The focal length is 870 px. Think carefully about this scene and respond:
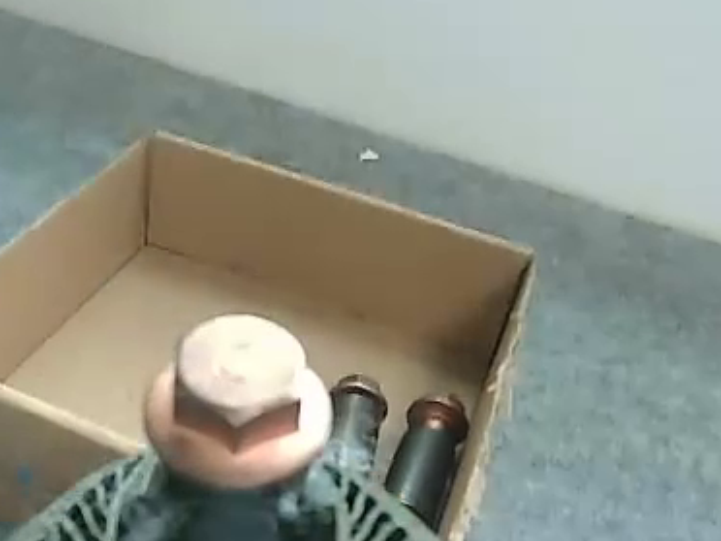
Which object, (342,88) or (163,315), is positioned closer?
(163,315)

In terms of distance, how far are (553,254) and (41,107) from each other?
270 millimetres

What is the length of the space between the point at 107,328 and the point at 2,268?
0.192 ft

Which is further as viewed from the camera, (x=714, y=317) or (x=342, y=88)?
(x=342, y=88)

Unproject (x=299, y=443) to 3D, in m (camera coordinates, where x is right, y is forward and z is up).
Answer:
(-0.007, 0.103, -0.020)

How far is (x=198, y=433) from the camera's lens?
101 mm

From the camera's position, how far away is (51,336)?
0.30 metres

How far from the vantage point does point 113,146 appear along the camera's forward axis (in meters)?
0.43

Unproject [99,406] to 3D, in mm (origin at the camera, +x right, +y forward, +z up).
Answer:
(-86, 280, -45)

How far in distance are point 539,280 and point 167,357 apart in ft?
0.57

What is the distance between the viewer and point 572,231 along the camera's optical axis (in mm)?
433

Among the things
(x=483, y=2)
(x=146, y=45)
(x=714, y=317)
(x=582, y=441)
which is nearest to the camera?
(x=582, y=441)

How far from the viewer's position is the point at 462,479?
0.24m

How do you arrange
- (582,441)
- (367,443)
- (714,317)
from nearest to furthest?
(367,443), (582,441), (714,317)

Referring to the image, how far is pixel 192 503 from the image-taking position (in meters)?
0.10

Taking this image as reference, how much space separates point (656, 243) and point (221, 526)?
1.215 ft

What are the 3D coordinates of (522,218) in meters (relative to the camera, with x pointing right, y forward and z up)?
(0.078, 0.436, 0.025)

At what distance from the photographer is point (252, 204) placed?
333 mm

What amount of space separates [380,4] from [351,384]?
0.800ft

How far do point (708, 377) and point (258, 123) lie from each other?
0.26 metres

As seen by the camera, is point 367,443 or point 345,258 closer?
point 367,443

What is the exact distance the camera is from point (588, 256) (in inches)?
16.37

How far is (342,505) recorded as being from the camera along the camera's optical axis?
0.11 metres
